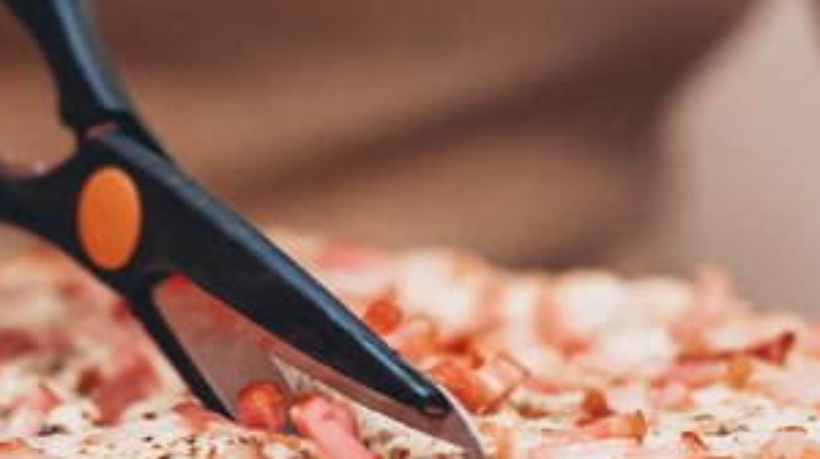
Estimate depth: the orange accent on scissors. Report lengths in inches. About 21.2 inches.
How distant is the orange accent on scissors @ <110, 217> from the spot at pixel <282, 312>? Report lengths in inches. About 2.2 inches.
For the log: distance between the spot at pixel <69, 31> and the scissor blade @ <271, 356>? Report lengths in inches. About 4.3 inches.
